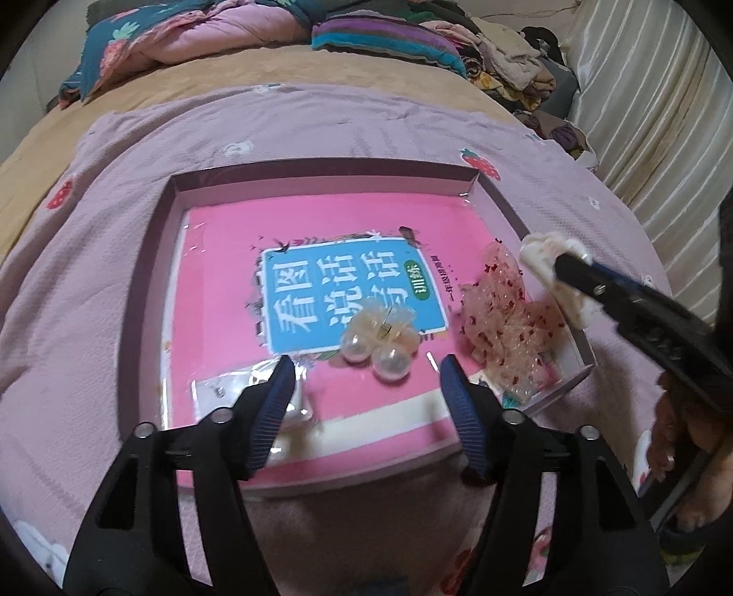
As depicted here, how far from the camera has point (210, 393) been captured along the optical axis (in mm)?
132

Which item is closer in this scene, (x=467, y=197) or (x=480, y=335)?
(x=480, y=335)

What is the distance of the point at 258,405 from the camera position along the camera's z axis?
81 millimetres

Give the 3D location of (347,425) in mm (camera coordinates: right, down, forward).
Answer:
(-11, 75, 147)

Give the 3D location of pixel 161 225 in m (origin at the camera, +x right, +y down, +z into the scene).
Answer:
(-0.154, -0.050, 0.167)

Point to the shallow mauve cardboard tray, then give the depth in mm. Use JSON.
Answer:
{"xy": [321, 177], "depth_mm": 233}

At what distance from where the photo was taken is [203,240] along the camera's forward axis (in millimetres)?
195

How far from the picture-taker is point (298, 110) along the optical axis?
1.087 feet

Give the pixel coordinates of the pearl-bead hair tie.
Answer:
(378, 342)

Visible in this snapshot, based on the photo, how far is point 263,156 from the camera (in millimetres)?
257

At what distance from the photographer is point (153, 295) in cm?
15.0

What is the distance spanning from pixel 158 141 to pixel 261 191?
20.7 cm

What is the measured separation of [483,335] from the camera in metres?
0.174

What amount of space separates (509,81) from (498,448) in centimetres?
178.0

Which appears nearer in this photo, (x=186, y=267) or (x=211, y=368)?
(x=211, y=368)

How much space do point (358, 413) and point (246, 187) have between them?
199 millimetres

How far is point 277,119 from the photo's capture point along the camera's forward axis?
0.308 m

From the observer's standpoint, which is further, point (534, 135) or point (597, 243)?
point (534, 135)

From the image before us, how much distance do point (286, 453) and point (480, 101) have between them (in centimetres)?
87.9
